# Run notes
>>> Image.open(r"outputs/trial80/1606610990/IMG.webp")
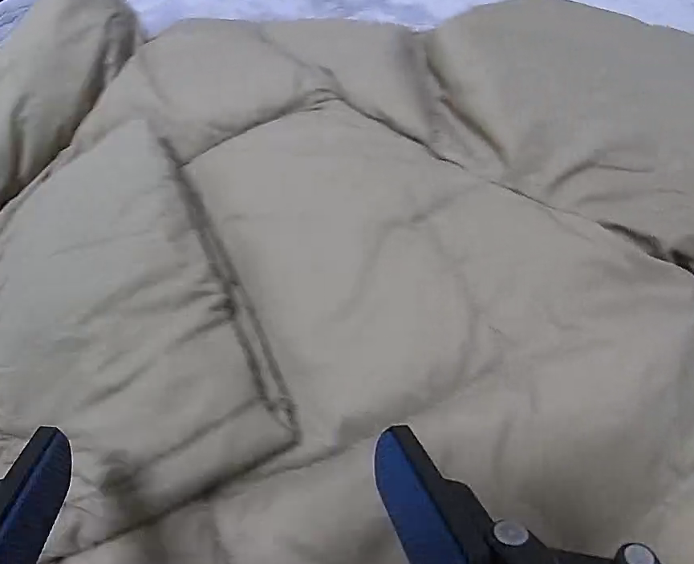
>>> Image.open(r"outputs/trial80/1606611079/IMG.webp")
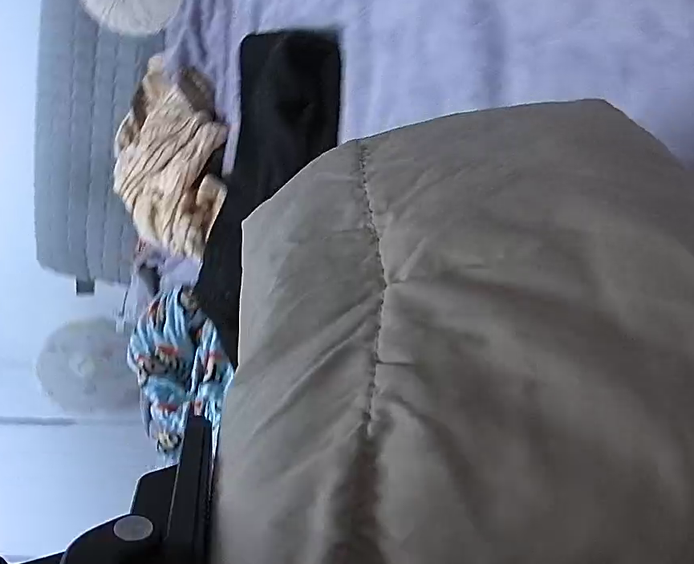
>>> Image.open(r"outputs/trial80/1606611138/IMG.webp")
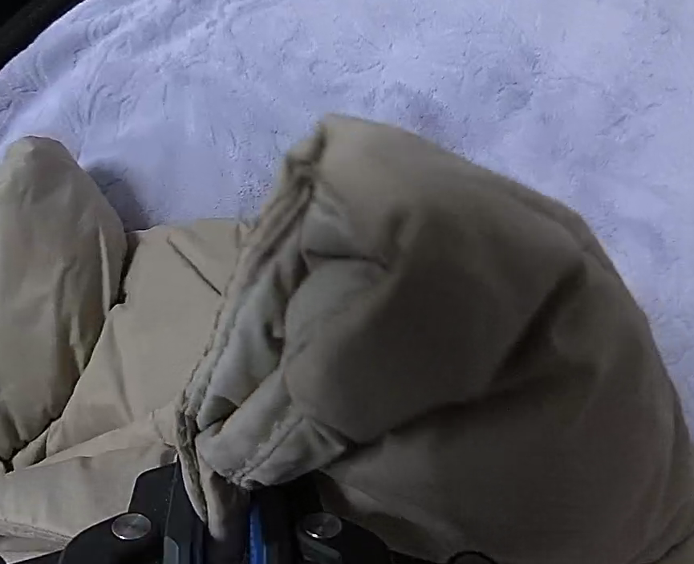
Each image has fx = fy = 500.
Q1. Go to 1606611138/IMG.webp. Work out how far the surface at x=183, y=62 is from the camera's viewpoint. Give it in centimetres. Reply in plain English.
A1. Depth: 23.4 centimeters.

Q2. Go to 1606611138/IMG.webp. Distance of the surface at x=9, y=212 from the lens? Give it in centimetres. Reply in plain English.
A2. Around 15.1 centimeters.

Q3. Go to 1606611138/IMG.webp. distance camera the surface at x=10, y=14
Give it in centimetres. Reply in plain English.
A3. Depth: 28.0 centimeters.

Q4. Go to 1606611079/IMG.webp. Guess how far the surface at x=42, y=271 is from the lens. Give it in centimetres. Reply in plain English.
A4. 188.9 centimeters, roughly.

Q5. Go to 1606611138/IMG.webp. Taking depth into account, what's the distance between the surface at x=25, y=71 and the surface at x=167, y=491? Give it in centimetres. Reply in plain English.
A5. 31.9 centimeters or so.

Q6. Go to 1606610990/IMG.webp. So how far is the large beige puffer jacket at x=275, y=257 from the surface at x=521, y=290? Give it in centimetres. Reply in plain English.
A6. 8.1 centimeters or so.

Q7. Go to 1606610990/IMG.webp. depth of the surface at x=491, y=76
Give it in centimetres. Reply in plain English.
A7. 18.0 centimeters or so.

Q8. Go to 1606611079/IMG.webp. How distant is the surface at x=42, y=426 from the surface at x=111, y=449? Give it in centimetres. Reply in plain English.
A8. Approximately 38.6 centimeters.

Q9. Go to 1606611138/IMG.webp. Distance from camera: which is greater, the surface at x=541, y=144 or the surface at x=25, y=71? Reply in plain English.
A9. The surface at x=25, y=71 is the farther one.

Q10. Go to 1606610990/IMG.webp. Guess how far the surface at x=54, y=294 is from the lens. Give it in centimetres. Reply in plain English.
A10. The surface at x=54, y=294 sits about 14.9 centimeters away.

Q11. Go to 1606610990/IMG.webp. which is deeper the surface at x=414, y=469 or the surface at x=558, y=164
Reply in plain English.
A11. The farther one is the surface at x=558, y=164.

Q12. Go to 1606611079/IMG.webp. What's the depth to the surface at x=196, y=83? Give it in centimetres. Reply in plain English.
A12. I'd say 100.6 centimeters.

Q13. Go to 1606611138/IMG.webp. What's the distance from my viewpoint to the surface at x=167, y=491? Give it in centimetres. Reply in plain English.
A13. 8.5 centimeters.

